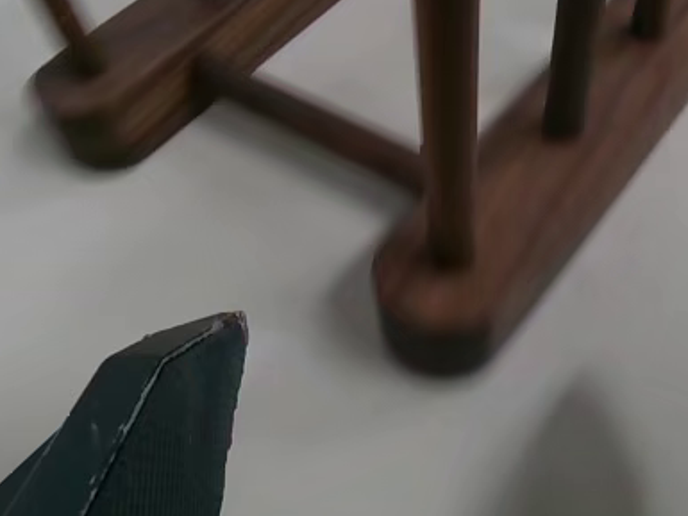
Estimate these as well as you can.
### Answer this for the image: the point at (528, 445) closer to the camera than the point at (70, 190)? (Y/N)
Y

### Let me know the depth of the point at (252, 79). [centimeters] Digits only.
16.7

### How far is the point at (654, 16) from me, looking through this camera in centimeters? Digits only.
14.7

